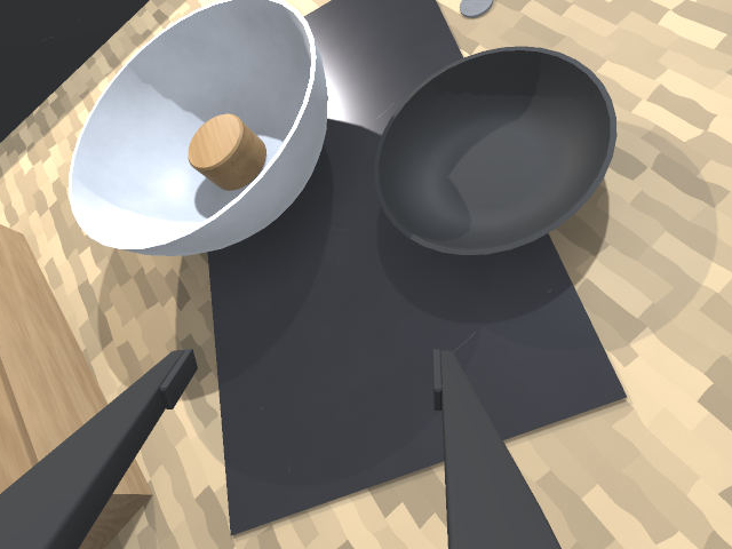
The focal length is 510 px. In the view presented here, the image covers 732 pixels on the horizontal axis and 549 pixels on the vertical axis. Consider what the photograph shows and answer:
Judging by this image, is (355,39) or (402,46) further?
(355,39)

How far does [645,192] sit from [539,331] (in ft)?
0.304

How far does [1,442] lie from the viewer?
396mm

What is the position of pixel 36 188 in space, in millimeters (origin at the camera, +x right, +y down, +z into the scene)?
(-315, -83, 522)

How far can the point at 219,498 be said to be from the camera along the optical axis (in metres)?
0.300

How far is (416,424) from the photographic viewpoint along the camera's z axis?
261 mm

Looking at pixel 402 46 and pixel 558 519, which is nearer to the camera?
pixel 558 519

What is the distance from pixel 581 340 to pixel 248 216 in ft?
0.623

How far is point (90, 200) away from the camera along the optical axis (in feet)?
1.171

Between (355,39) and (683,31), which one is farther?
(355,39)

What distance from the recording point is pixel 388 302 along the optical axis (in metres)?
0.297

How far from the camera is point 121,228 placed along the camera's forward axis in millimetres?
353

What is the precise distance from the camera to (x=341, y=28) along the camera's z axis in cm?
41.2

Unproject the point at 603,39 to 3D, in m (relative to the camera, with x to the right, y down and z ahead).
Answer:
(0.146, -0.145, 0.301)

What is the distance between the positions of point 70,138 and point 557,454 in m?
0.530

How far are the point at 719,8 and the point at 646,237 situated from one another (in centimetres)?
15.0

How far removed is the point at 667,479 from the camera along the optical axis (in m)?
0.205
